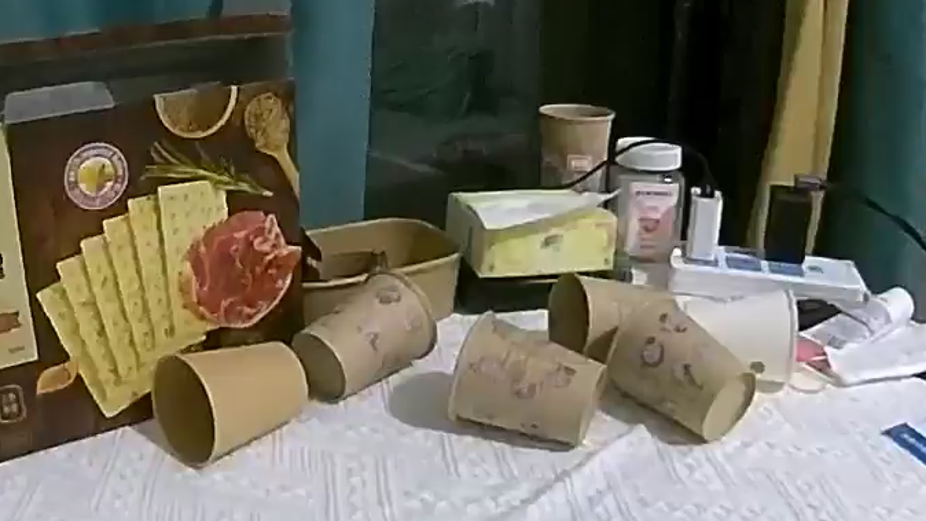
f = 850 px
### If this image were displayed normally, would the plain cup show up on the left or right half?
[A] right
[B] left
[B]

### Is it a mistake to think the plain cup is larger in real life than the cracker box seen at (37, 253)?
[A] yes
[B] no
[A]

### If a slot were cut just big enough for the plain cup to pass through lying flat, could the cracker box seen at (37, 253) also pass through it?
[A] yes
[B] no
[B]

